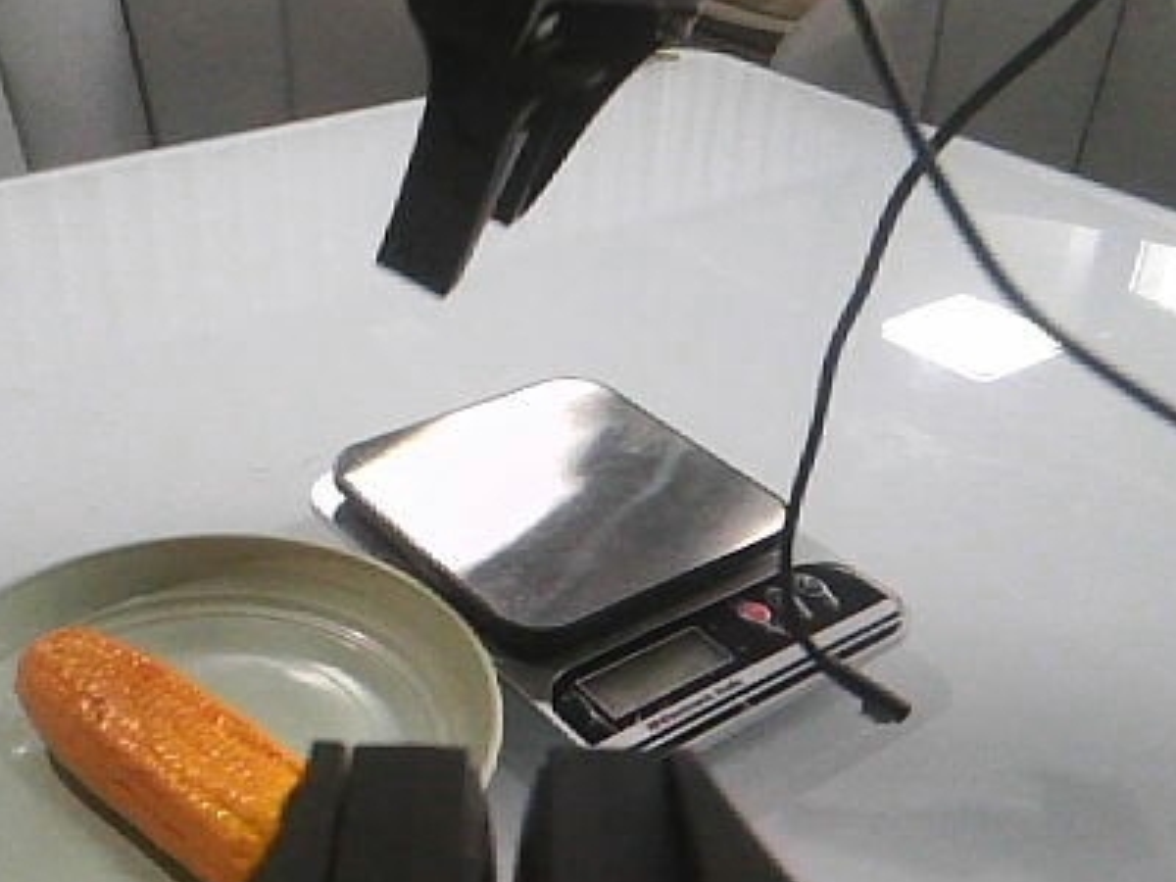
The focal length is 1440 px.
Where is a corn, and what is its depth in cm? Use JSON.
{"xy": [169, 754], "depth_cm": 41.4}
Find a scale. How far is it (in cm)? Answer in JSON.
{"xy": [601, 548], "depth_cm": 51.9}
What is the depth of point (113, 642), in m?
0.46
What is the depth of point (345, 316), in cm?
76.0
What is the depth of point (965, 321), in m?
0.77
